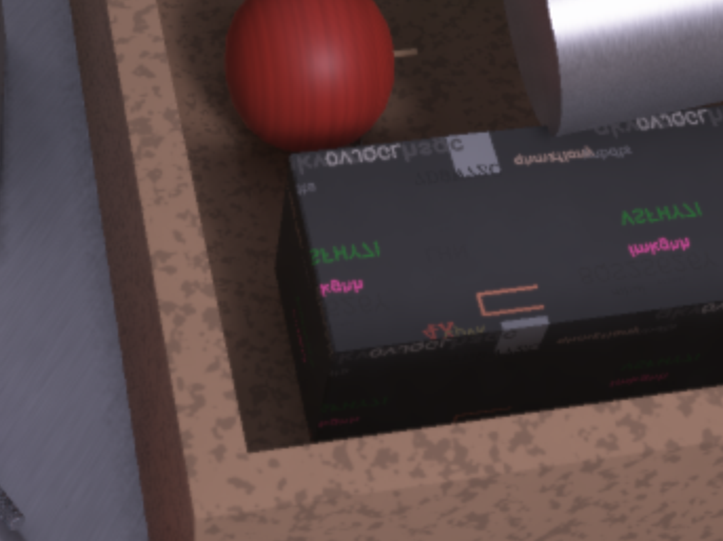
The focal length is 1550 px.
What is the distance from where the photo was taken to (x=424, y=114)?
1.968ft

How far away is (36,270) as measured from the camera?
1.779 feet

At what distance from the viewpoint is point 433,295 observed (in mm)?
458

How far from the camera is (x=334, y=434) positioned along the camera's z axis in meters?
0.50

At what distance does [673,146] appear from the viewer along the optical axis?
0.50 m

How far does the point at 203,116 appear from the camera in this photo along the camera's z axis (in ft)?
1.93

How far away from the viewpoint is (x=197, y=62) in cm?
60.7

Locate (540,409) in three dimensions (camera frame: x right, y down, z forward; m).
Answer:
(0.058, 0.044, 0.513)

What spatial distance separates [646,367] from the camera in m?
0.50

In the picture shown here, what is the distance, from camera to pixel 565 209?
1.572 ft

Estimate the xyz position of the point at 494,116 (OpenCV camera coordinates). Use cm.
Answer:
(5.1, -6.0, 60.2)
